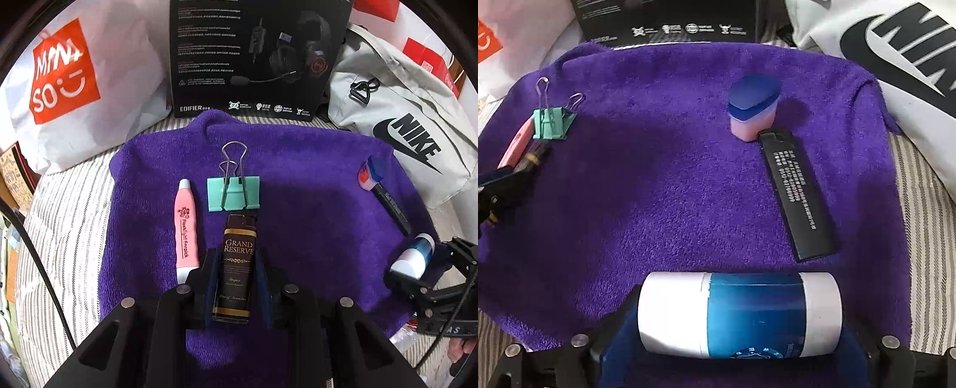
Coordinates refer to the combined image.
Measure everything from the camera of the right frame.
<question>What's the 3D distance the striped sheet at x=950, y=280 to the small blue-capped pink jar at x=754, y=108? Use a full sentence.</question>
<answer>The real-world distance between the striped sheet at x=950, y=280 and the small blue-capped pink jar at x=754, y=108 is approximately 0.164 meters.</answer>
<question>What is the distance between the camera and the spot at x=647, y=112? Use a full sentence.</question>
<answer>From where the picture was taken, the spot at x=647, y=112 is about 0.180 meters away.</answer>
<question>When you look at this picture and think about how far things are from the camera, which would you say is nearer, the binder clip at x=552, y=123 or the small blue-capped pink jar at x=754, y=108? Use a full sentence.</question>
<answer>Between the binder clip at x=552, y=123 and the small blue-capped pink jar at x=754, y=108, the one more in the foreground is the small blue-capped pink jar.</answer>
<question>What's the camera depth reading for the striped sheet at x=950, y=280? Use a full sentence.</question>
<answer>From where the picture was taken, the striped sheet at x=950, y=280 is about 0.105 meters away.</answer>
